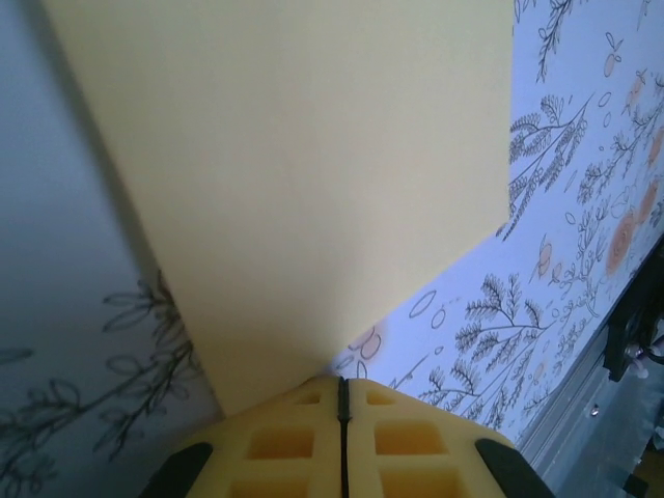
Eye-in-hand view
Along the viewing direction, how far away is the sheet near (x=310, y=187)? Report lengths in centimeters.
Approx. 7.4 centimeters.
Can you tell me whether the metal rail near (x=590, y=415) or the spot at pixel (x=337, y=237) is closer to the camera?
The spot at pixel (x=337, y=237).
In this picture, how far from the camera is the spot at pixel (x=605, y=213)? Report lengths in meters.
Approx. 0.196 meters.
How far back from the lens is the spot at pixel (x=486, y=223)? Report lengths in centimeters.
Approx. 12.0 centimeters.
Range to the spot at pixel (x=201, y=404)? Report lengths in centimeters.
Approx. 7.2 centimeters.
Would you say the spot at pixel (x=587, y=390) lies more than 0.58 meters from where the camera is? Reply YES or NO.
NO.
